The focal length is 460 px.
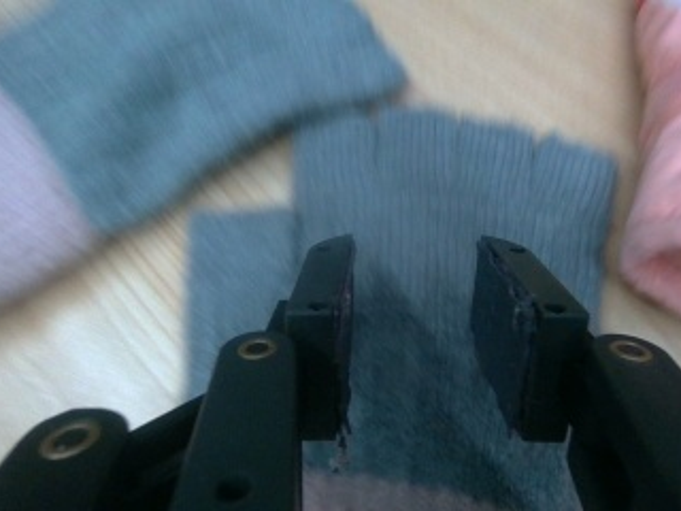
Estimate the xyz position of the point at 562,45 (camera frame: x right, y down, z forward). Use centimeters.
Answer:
(7.7, -7.2, 15.4)

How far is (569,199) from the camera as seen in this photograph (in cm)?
11.1

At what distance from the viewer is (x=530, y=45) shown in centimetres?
15.5

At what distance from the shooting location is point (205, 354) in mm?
112

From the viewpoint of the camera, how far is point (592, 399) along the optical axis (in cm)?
6.3

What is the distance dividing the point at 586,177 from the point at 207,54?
0.12 metres

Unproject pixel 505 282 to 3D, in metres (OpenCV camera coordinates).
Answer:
(0.029, 0.005, 0.080)

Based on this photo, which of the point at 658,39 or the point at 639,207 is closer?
the point at 639,207

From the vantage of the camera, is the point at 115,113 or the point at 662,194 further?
the point at 115,113

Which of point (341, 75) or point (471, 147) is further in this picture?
point (341, 75)

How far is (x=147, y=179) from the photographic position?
0.13 meters

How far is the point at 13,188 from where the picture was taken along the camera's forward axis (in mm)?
132

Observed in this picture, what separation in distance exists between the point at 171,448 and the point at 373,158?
0.08 metres

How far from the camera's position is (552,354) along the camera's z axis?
0.07m

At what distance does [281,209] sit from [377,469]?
0.219ft

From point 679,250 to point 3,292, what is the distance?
171 mm

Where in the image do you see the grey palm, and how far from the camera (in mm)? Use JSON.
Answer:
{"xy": [430, 320], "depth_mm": 100}

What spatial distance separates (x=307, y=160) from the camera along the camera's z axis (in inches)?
5.43
